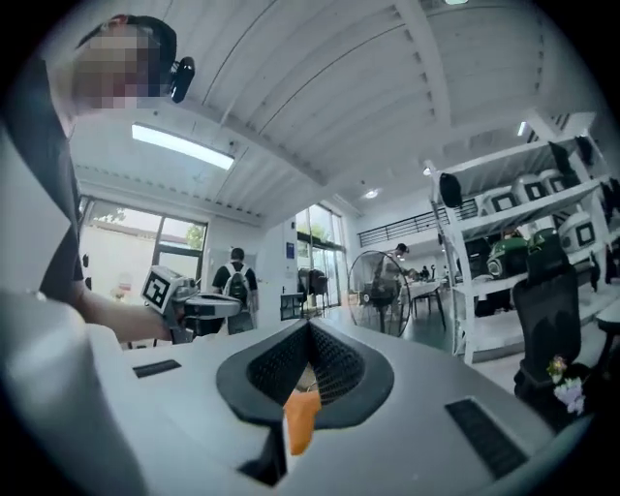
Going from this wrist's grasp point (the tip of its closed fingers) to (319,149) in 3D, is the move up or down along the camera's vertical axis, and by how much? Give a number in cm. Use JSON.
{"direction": "up", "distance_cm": 137.6}

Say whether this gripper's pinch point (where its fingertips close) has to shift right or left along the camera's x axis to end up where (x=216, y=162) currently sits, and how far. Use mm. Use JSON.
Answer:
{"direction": "left", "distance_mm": 1046}

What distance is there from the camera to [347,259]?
6.586 m

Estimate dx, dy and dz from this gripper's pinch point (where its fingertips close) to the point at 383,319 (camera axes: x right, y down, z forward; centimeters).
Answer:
(65.3, 57.7, 98.3)

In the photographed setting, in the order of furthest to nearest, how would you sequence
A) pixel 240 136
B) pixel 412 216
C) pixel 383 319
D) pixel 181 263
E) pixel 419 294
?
pixel 412 216 > pixel 181 263 > pixel 419 294 > pixel 240 136 > pixel 383 319

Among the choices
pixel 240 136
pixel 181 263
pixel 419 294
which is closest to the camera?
pixel 240 136

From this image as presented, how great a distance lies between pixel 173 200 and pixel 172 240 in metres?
0.803

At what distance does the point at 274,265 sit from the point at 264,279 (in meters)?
0.477

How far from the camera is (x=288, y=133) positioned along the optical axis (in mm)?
1530

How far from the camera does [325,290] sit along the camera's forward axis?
13.686ft

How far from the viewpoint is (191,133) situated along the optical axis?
4.055 ft

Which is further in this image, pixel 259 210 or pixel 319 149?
pixel 259 210

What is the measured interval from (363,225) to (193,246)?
299.67 inches

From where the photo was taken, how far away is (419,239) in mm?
5995

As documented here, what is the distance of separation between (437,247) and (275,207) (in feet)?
23.286

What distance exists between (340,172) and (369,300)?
1.828 meters

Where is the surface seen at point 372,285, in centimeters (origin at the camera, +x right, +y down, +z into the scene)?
(54.7, 33.6, 114.8)

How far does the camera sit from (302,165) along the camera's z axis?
2006mm

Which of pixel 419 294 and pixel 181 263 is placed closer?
pixel 419 294

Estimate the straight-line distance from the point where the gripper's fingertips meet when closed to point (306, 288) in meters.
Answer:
4.103

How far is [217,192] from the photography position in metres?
2.466

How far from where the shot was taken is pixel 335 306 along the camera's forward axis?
560.9 cm

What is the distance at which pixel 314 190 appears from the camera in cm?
243.6

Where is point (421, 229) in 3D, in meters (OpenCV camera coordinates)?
(5.510, -0.788, 5.972)

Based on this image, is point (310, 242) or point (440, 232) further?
point (310, 242)

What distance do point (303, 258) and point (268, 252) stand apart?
164.6 centimetres

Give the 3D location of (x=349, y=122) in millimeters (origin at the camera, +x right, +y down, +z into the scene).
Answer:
(497, -1461, 1400)
